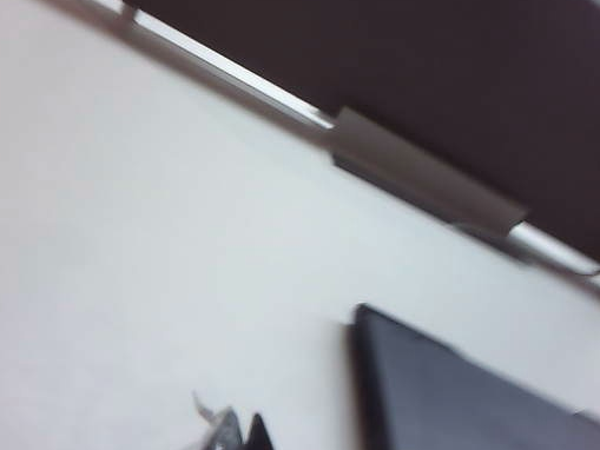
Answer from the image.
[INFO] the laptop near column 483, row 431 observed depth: 39.1 cm
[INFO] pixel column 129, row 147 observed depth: 48.0 cm
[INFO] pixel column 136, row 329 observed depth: 31.7 cm
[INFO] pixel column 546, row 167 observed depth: 84.4 cm
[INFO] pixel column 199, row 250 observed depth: 41.4 cm
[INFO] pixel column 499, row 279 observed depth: 74.0 cm
